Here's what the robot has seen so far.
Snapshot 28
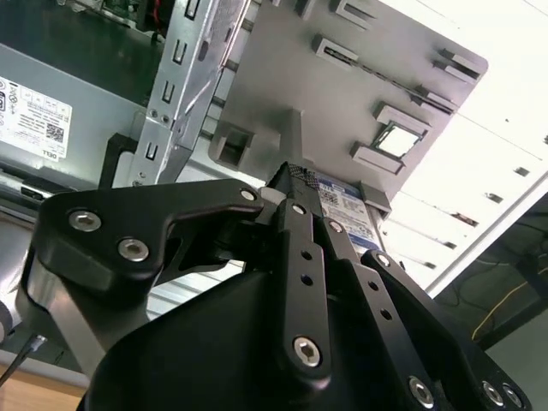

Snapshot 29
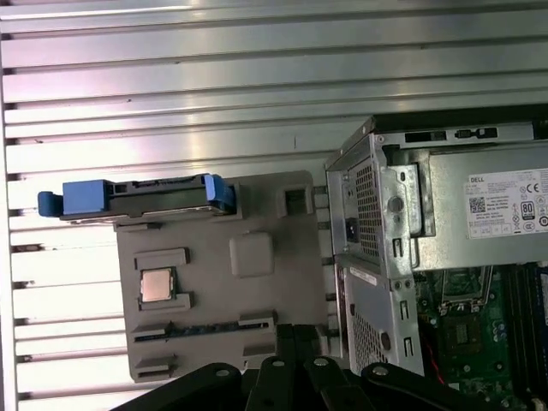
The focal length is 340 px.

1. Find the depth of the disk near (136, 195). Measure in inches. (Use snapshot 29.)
8.7 inches
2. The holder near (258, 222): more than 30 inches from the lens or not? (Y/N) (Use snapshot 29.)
N
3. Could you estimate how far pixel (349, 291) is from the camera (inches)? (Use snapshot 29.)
12.1 inches
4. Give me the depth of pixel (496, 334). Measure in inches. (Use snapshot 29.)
14.2 inches
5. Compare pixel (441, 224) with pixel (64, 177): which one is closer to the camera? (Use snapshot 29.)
Pixel (441, 224)
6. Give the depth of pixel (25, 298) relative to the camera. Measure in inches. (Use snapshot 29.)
14.5 inches
